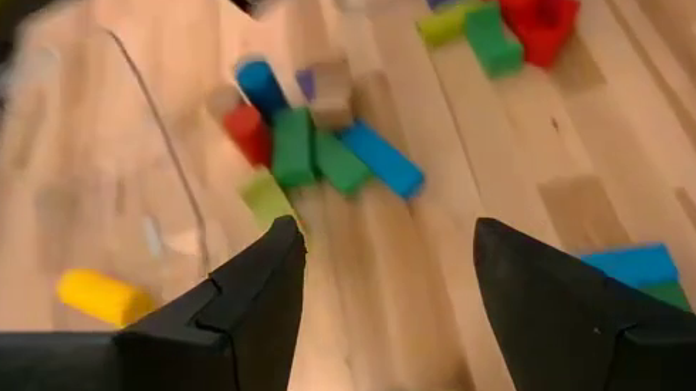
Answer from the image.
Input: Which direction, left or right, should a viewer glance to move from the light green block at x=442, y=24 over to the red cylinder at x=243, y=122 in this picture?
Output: Left.
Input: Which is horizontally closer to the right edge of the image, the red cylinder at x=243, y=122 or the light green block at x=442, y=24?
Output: The light green block.
